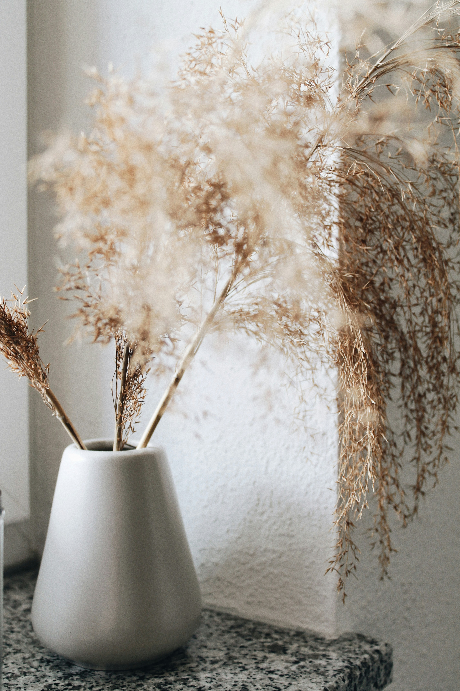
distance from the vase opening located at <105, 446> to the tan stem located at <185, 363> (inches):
4.8
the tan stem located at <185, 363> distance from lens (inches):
32.4
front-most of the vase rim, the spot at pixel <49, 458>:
vase rim
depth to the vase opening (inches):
34.6
